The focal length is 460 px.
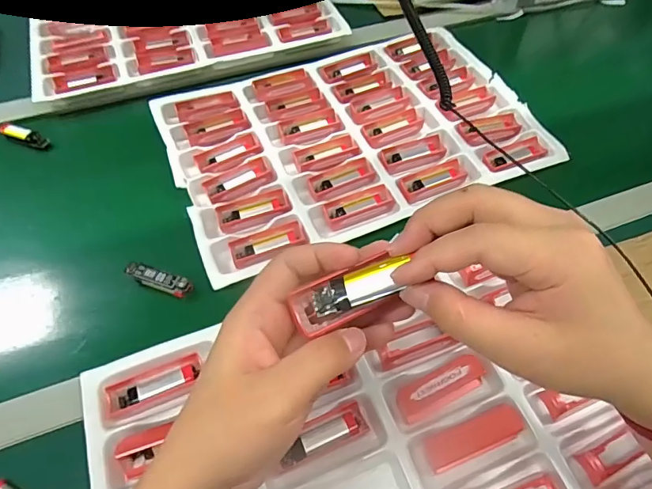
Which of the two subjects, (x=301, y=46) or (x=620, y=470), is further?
(x=301, y=46)

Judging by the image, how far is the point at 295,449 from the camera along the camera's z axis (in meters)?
0.37

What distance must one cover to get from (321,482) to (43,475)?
0.762ft

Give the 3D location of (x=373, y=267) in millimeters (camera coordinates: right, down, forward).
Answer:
(25, 12, 241)

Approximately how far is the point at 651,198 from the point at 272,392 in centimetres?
57.6

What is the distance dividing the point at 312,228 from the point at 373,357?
16.0 cm

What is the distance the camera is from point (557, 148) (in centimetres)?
56.2

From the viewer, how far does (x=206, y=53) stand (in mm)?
710

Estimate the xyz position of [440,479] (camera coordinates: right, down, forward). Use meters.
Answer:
(0.094, 0.192, 0.370)

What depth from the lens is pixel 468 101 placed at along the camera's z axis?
63.7cm

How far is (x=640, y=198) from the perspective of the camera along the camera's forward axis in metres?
0.58

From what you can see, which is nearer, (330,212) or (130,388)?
(130,388)

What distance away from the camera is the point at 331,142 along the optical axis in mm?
590

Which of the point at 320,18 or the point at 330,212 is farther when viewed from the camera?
the point at 320,18

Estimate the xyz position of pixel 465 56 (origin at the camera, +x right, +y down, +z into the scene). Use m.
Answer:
(0.213, -0.286, 0.687)

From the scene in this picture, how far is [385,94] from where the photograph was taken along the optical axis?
644mm

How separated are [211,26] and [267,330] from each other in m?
0.65

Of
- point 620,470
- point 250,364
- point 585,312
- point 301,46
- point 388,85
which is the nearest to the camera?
point 585,312

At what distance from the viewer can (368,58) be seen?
68.9 centimetres

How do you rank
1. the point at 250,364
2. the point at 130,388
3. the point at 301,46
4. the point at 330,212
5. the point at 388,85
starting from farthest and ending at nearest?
1. the point at 301,46
2. the point at 388,85
3. the point at 330,212
4. the point at 130,388
5. the point at 250,364

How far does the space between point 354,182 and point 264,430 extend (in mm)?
379

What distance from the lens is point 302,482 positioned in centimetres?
36.3

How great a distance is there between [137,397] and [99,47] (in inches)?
22.06
